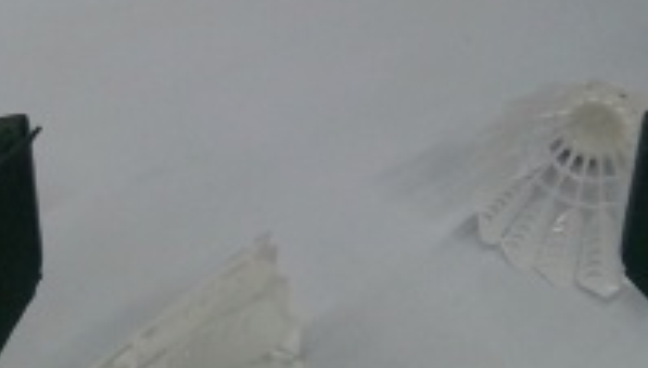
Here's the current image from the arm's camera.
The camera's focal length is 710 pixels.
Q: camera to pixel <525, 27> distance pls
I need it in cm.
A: The range from the camera to pixel <525, 27> is 31.8 cm.
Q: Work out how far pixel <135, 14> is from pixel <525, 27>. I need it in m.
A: The real-world distance between pixel <135, 14> and pixel <525, 27> is approximately 0.173 m.
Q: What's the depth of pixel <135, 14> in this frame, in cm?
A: The distance between the lens and pixel <135, 14> is 29.4 cm.
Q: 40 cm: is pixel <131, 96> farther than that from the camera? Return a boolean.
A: false
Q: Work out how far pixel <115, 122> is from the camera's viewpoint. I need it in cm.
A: From the viewpoint of this photo, pixel <115, 122> is 24.5 cm away.
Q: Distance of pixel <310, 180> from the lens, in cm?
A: Measured from the camera, pixel <310, 180> is 23.6 cm away.
